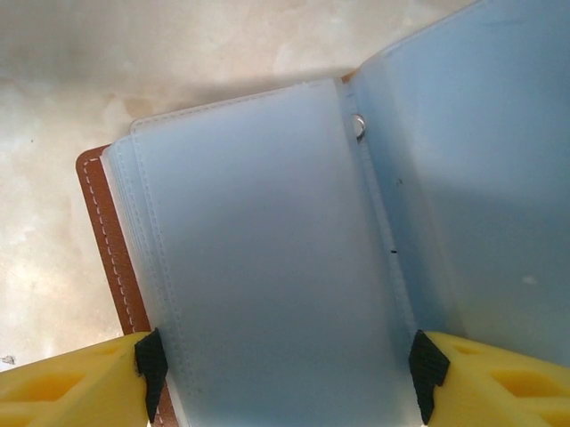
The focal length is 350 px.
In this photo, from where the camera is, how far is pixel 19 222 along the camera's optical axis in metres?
0.12

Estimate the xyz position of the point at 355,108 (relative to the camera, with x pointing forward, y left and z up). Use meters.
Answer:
(0.096, -0.019, 0.030)

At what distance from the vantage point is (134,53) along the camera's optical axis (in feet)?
0.37

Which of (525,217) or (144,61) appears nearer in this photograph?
(525,217)

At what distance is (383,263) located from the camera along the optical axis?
9.5cm

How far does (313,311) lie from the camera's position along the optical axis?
0.09 m

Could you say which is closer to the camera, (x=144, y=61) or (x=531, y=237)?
(x=531, y=237)

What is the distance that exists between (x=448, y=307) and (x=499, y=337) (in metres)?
0.01

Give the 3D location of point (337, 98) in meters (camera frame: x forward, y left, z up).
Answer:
(0.094, -0.014, 0.032)

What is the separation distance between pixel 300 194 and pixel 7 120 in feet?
0.35

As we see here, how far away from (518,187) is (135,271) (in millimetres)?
101

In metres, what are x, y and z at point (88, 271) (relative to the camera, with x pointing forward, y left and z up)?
(0.119, 0.067, -0.019)

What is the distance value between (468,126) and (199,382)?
0.316ft

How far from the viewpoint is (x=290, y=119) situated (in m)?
0.09

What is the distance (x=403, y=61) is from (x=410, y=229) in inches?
1.66

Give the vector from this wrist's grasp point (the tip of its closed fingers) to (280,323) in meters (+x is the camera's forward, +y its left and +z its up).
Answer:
(0.001, 0.002, 0.007)

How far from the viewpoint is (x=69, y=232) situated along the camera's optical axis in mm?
119

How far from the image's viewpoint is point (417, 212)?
89 millimetres

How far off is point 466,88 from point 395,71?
1.7cm

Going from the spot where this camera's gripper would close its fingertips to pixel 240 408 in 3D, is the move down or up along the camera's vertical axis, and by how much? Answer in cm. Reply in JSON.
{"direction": "down", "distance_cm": 1.8}

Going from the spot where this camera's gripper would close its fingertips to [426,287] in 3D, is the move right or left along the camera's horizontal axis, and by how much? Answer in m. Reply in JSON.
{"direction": "right", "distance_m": 0.036}

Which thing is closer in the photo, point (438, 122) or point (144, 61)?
point (438, 122)

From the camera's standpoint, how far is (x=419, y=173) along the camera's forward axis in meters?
0.09

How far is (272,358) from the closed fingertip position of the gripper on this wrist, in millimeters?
5

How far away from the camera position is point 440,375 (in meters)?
0.08
